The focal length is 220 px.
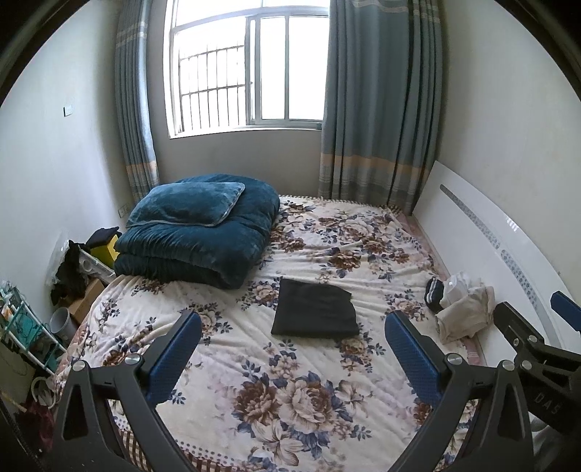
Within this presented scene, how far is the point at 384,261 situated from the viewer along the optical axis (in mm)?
1046

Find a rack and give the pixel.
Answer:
(25, 326)

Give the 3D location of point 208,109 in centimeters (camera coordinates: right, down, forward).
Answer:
(-76.3, -122.1, 160.4)

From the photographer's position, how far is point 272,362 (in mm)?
670

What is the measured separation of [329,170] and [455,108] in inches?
42.87

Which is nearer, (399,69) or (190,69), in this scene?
(399,69)

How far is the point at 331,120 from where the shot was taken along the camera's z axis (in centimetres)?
135.5

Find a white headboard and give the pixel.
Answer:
(490,232)

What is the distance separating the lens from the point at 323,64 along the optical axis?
4.137ft

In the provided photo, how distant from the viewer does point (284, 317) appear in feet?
2.608

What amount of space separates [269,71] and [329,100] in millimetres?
589

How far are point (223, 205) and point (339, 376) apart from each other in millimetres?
884

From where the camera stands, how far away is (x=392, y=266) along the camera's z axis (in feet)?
3.345

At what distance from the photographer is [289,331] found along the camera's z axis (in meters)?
0.753

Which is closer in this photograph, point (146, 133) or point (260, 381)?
point (260, 381)

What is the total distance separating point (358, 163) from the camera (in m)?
1.534

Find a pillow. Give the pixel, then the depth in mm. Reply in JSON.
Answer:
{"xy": [185, 204], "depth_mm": 1012}

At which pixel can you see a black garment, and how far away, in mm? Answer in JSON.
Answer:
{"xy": [315, 309], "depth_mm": 830}

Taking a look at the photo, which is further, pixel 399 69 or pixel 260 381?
pixel 399 69

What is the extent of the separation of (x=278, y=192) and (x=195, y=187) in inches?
31.67

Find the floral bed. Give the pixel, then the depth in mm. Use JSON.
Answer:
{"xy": [254, 363], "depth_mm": 662}

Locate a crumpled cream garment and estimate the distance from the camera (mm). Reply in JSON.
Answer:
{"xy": [463, 313], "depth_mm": 677}

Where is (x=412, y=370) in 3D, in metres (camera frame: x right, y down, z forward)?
(0.061, 0.064, 0.089)
